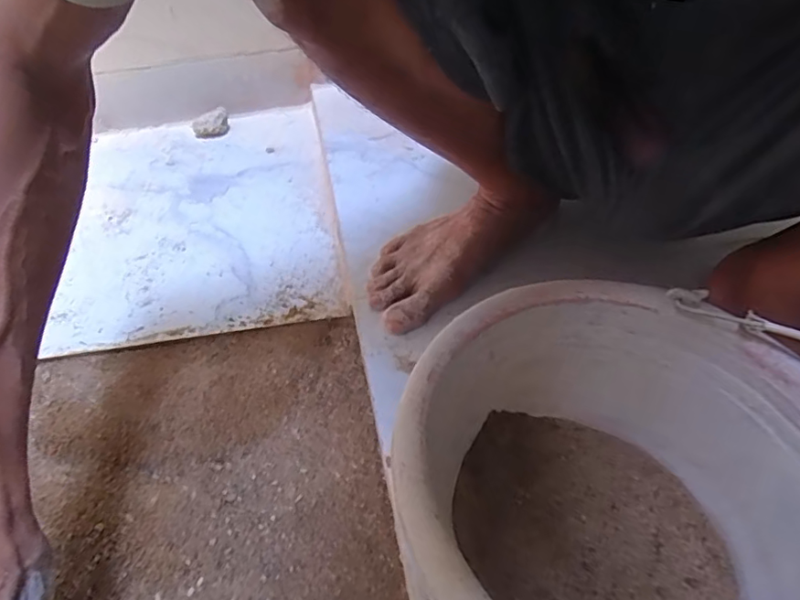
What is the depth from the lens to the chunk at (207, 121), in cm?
84.2
